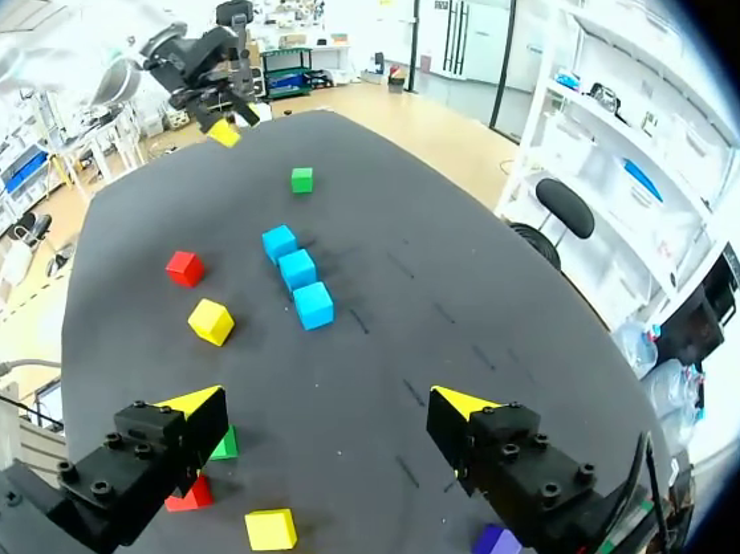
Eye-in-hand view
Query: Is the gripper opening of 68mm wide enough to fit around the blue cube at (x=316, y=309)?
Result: yes
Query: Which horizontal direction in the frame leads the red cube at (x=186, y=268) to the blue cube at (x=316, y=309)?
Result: right
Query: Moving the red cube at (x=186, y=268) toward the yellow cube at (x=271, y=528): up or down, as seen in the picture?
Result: down
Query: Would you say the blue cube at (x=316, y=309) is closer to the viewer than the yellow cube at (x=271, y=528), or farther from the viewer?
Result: farther
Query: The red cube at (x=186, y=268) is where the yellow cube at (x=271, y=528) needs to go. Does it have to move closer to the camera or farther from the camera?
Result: farther
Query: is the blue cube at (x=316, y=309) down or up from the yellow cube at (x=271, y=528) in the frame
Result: up
